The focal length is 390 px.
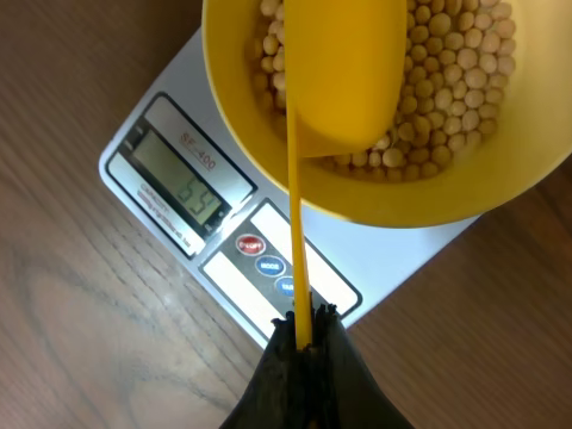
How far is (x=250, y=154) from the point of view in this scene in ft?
0.397

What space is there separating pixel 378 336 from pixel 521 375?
75mm

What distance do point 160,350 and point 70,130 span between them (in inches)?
5.47

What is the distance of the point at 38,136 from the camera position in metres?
0.229

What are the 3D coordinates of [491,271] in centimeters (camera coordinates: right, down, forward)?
(10.4, 2.9, 19.2)

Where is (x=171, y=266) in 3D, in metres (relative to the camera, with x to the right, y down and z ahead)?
(-0.066, 0.030, 0.224)

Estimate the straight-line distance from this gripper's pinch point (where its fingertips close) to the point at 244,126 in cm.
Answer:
7.1

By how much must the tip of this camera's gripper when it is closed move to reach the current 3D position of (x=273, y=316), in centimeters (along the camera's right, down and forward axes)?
(-0.9, 1.8, 10.3)

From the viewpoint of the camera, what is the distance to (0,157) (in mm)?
235

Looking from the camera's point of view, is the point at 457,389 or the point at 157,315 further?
the point at 157,315

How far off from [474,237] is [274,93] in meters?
0.123

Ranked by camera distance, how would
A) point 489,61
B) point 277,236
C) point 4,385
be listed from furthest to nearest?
point 4,385, point 277,236, point 489,61

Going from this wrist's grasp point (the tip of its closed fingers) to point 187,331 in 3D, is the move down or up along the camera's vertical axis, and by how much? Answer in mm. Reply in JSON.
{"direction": "down", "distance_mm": 34}

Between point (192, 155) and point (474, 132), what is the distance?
0.126 m

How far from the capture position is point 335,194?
12.7cm

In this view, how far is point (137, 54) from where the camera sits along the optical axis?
211 mm

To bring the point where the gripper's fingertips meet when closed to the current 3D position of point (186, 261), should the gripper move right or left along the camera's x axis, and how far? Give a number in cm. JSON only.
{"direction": "left", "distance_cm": 5.5}

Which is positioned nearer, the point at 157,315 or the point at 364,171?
the point at 364,171

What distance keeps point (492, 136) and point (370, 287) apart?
8.5 centimetres

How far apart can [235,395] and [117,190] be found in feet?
0.441

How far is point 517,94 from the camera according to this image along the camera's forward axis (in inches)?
5.39

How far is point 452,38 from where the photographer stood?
0.459ft

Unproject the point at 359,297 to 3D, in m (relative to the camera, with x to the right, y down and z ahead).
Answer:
(0.035, 0.040, 0.185)

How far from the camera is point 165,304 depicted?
0.749 feet

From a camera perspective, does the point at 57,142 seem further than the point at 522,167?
Yes

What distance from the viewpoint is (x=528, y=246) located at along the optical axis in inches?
7.36

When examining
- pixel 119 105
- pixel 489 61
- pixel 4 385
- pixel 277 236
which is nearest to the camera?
pixel 489 61
